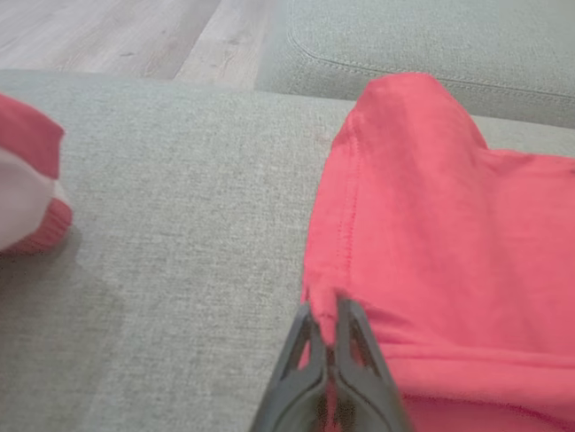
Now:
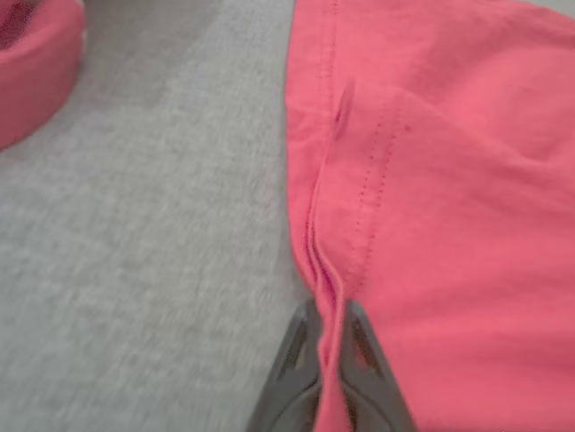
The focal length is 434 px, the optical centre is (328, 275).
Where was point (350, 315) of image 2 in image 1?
moved
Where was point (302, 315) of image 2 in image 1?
moved
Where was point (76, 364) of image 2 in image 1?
out of view
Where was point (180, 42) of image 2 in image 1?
out of view
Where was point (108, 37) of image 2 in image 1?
out of view
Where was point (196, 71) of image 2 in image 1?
out of view
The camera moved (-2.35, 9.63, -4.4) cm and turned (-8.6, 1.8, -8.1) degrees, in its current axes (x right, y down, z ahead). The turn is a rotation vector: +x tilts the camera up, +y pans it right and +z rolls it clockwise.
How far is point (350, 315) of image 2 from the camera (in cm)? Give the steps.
In image 1: it moved, so can't triangulate
Estimated depth ≈ 9.7 cm
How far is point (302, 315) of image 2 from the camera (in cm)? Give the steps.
In image 1: it moved, so can't triangulate
Estimated depth ≈ 9.6 cm
